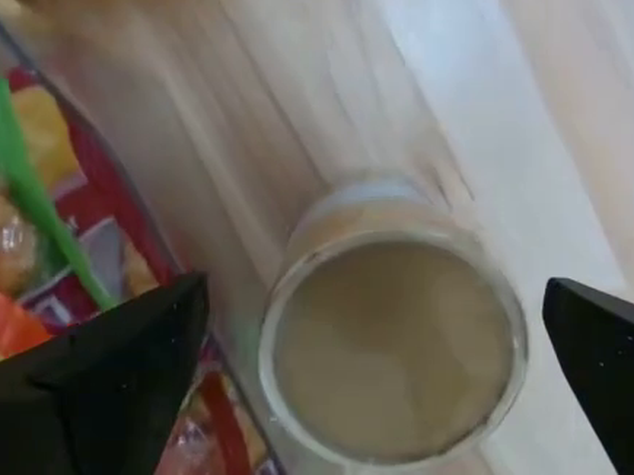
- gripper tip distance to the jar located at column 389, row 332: 0.4in
